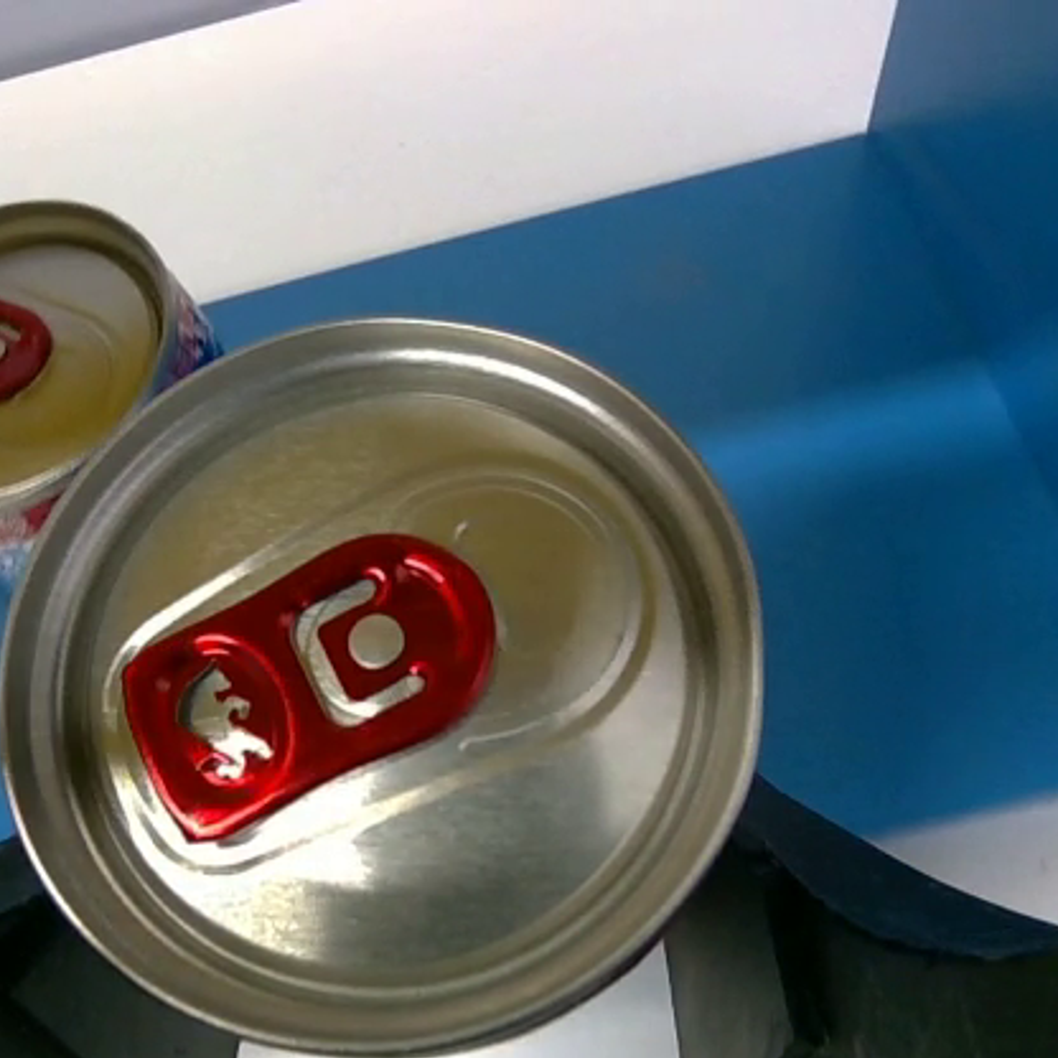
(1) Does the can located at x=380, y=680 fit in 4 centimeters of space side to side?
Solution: nope
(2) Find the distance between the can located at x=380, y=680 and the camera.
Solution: approx. 8.4 centimeters
